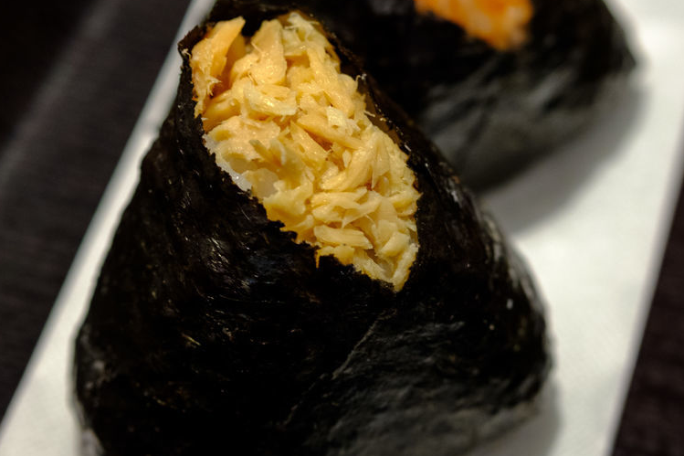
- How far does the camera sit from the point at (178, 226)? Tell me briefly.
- It's about 0.235 meters away.
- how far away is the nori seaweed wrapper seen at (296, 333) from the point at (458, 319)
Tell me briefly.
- Roughly 0.031 meters in a straight line.
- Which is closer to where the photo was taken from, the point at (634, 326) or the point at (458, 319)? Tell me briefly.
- Going with the point at (458, 319).
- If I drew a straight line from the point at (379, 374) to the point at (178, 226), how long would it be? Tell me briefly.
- Roughly 0.046 meters in a straight line.
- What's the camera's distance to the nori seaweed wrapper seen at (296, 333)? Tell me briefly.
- About 0.233 meters from the camera.
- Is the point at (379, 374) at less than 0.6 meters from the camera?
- Yes
